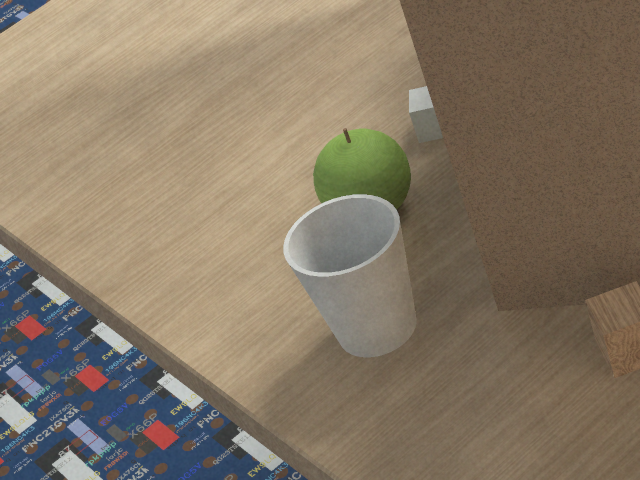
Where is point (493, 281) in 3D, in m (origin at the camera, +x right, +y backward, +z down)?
(0.099, -0.907, 0.024)

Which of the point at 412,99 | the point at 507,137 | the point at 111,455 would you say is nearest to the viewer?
the point at 507,137

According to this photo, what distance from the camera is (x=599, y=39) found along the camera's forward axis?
0.78 m

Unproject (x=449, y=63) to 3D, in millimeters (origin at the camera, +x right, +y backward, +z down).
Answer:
(66, -809, -90)

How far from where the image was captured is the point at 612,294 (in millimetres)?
856

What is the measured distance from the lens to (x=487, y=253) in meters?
0.89

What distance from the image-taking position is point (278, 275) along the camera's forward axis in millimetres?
1008

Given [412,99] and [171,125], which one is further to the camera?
[171,125]

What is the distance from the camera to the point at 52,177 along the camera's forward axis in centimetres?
117.3

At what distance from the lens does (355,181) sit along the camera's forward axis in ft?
3.22

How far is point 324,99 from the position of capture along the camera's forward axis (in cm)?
114.2

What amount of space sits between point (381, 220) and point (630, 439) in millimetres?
195

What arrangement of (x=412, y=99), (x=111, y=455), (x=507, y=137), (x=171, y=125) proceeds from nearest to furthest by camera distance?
1. (x=507, y=137)
2. (x=412, y=99)
3. (x=171, y=125)
4. (x=111, y=455)

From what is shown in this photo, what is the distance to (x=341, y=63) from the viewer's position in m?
1.17

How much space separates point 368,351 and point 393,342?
15 mm

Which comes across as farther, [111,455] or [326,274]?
[111,455]

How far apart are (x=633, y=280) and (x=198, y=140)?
0.39 meters

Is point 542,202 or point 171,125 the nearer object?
point 542,202

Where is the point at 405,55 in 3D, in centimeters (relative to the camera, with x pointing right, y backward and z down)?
(6.2, -115.4, -13.4)

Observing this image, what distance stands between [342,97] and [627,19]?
1.281 feet

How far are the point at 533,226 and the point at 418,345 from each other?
10.3cm

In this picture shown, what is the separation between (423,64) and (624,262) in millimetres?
167

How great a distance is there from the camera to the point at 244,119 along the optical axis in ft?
3.79
